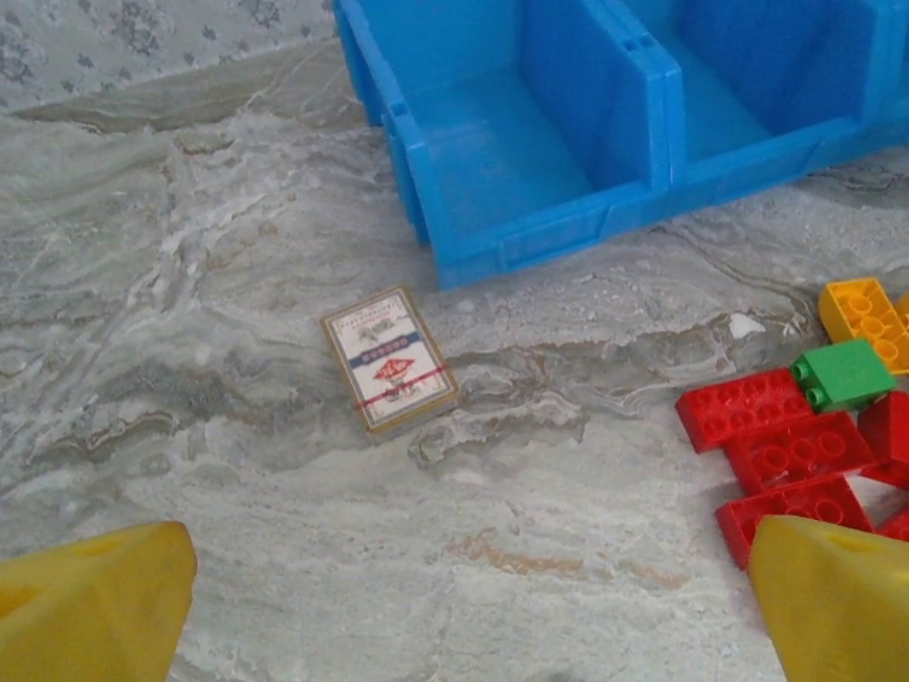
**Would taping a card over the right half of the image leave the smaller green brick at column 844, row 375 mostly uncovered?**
no

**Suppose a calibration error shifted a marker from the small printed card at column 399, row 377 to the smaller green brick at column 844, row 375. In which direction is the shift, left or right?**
right

